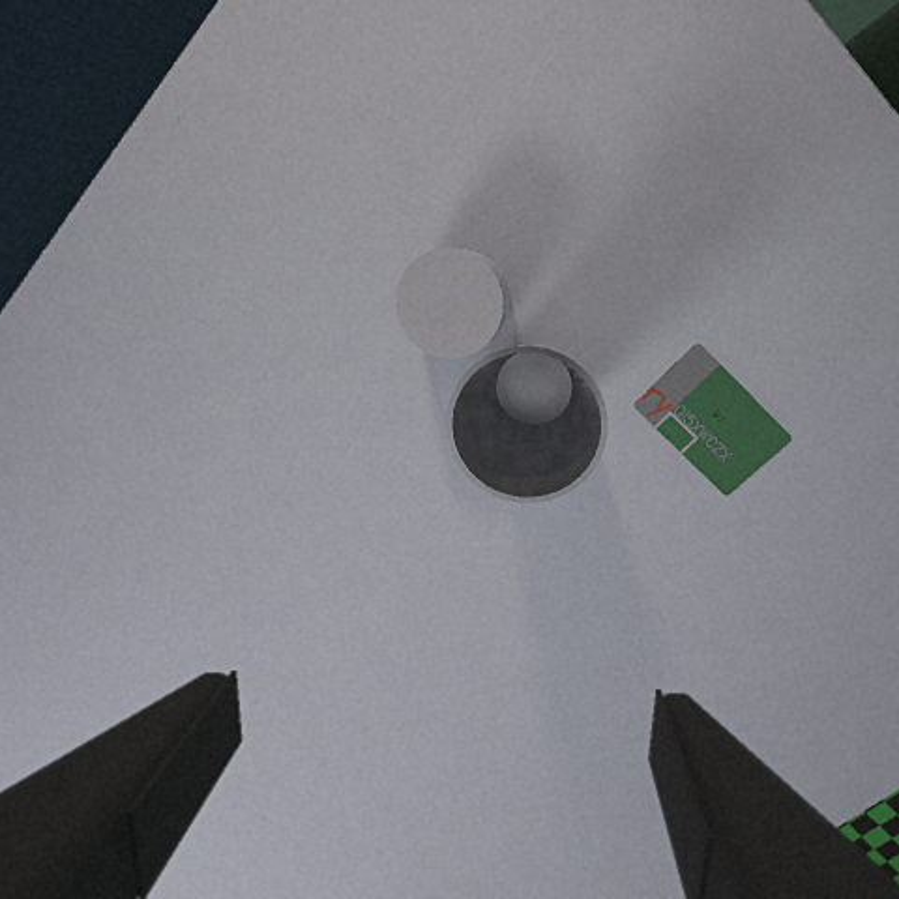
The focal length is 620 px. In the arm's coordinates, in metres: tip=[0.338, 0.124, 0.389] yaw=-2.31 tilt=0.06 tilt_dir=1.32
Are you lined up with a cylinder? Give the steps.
Cylinder: pixel (452, 302)
Going straight down, the gripper lands at: (526, 392)
Error right in the picture ~ -0.038 m
Error up in the picture ~ 0.056 m
Picture right, in the arm's axes = (cos(yaw), sin(yaw)) = (cos(-2.31), sin(-2.31)) = (-0.674, -0.739)
Picture up, in the arm's axes = (-sin(yaw), cos(yaw)) = (0.739, -0.674)
Move = error right * picture right + error up * picture up = -0.038 * (-0.674, -0.739) + 0.056 * (0.739, -0.674) = (0.067, -0.010) m
New position = tip + move = (0.338, 0.124) + (0.067, -0.010) = (0.405, 0.114) m
Length of the move = sqrt(0.067**2 + (-0.010)**2) = 0.068 m
Lined up (within 0.02 m)? 0.068 >= 0.02, so no
